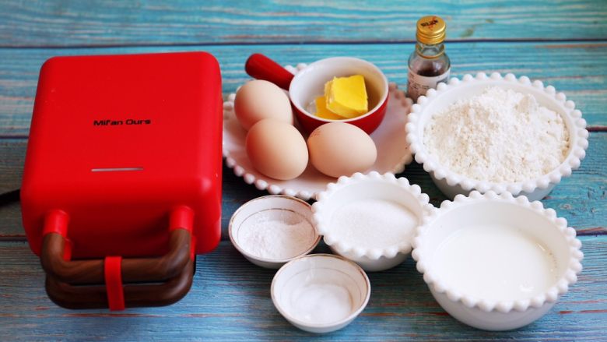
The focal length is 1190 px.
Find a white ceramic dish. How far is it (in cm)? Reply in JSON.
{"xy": [310, 176], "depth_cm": 99.3}
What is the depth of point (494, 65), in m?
1.132
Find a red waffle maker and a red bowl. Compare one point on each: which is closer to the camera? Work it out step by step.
Red waffle maker: pixel (124, 176), depth ≈ 88.0 cm
Red bowl: pixel (315, 86), depth ≈ 106.4 cm
Depths: 88.0 < 106.4
Answer: red waffle maker
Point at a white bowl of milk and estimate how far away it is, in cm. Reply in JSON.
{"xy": [496, 259], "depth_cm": 89.3}
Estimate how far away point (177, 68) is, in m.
0.962
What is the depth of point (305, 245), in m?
0.935
